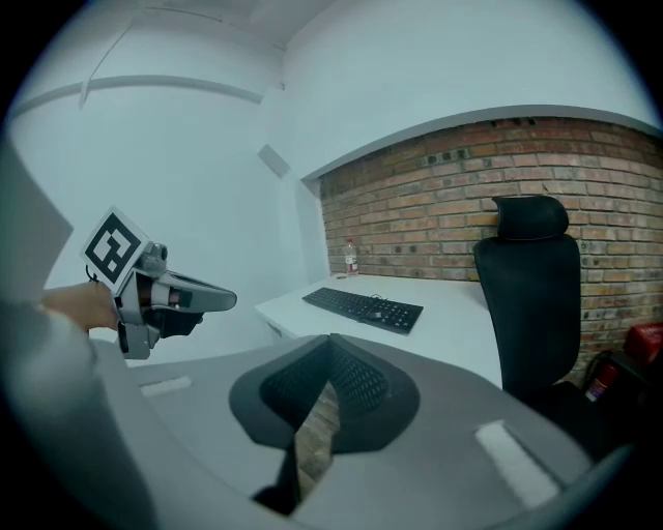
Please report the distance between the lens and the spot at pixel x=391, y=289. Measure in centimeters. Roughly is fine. 64 centimeters
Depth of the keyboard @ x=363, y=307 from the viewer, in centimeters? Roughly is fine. 47 centimeters
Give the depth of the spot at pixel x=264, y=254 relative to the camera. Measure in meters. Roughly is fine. 0.93 meters
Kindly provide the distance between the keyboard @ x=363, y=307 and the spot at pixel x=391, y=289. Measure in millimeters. 237 millimeters
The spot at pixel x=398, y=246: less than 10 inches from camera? no
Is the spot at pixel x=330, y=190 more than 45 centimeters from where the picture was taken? yes
